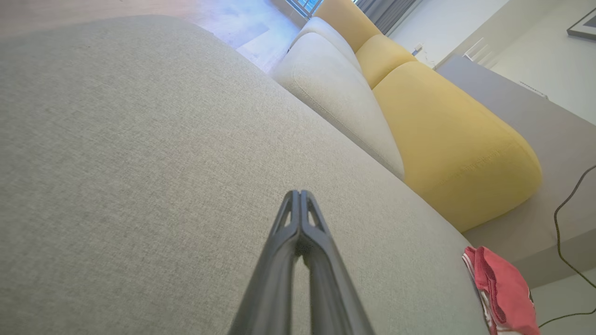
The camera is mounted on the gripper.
[request] Camera distance of point (325,51)?
[reply] 43.0 inches
[request] Determine whether point (251,114) or point (227,233) is closer to the camera.
[reply] Point (227,233)
[request] What distance is point (505,282) from the camera at?
[reply] 16.9 inches
[request] Okay, point (408,54) versus point (169,67): which one's closer to the camera?
[reply] Point (169,67)
[request] What's the distance to point (325,113) from the camera position?
[reply] 25.9 inches
